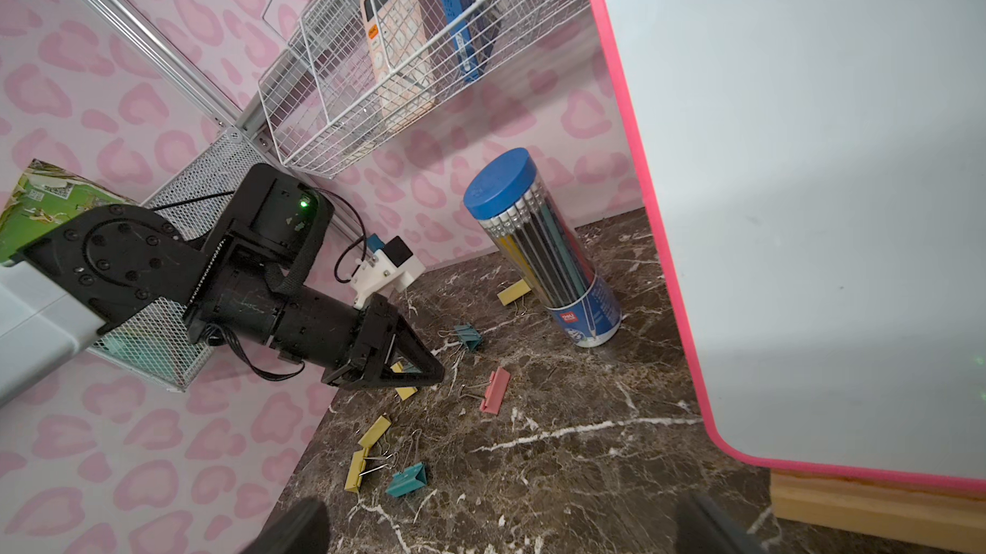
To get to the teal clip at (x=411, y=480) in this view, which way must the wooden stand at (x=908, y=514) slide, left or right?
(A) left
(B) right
A
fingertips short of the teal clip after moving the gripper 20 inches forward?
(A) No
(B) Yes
A
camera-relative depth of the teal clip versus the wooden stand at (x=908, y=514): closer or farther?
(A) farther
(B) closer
A
